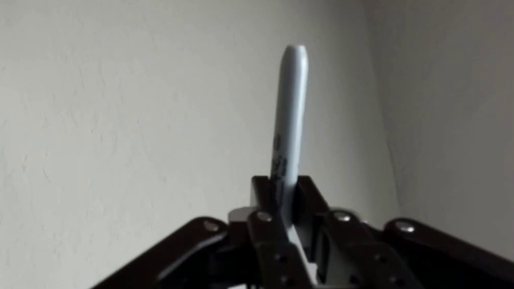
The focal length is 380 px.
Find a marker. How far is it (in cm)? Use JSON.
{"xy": [291, 107], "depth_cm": 14.4}
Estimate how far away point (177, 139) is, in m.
0.450
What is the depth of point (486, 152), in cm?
54.9
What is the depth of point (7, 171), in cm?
35.3
